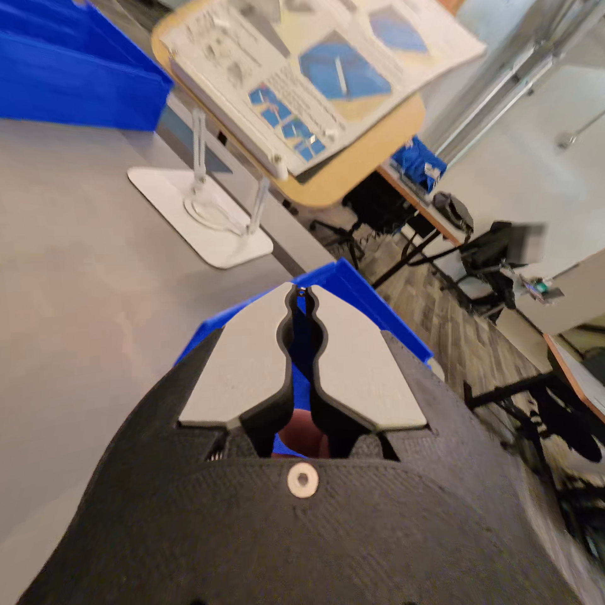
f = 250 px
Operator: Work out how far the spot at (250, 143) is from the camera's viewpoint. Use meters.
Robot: Around 0.31m
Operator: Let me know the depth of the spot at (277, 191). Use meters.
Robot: Around 2.52m
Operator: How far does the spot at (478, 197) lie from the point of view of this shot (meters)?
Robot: Around 3.69m
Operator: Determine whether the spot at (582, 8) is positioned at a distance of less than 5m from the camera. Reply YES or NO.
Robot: YES
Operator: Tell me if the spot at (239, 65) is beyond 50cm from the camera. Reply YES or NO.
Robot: NO
